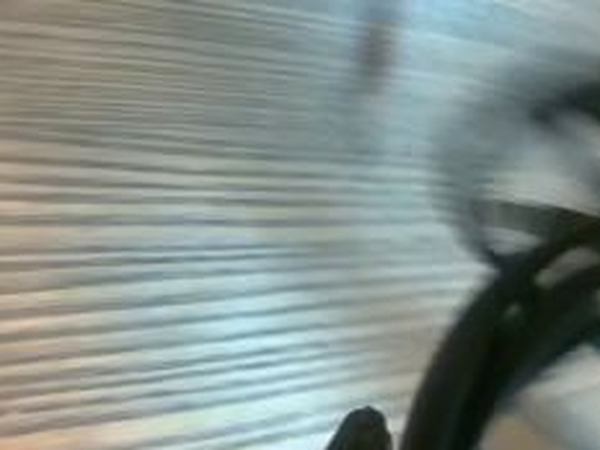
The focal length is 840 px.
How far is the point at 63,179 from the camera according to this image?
224mm

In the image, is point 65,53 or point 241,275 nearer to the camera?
point 65,53

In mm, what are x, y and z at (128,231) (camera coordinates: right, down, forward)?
(-47, 1, 242)

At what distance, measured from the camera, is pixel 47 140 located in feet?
0.708

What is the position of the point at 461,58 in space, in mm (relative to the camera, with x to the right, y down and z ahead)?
(53, -55, 269)

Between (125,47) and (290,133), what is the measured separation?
0.059 m

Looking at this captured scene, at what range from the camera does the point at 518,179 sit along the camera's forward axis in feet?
1.041

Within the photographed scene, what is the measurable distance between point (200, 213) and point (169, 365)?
0.184 ft

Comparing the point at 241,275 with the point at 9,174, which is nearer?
the point at 9,174

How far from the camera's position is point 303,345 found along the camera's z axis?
1.001ft

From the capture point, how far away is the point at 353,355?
12.66 inches

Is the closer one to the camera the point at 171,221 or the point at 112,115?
the point at 112,115

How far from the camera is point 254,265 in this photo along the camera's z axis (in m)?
0.273

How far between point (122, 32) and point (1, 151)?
0.133 feet

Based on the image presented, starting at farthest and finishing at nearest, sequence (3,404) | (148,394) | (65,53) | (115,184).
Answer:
(148,394), (3,404), (115,184), (65,53)

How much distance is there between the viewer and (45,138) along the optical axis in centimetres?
21.5

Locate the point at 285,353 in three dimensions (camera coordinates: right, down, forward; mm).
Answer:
(-4, 45, 303)

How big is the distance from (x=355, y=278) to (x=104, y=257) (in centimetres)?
9.3

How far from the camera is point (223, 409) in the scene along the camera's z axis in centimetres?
30.2

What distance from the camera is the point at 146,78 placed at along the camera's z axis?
0.219 m

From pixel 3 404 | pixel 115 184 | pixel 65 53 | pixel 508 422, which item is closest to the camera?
pixel 65 53

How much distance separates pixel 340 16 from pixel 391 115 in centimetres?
4.2

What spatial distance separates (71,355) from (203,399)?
54mm
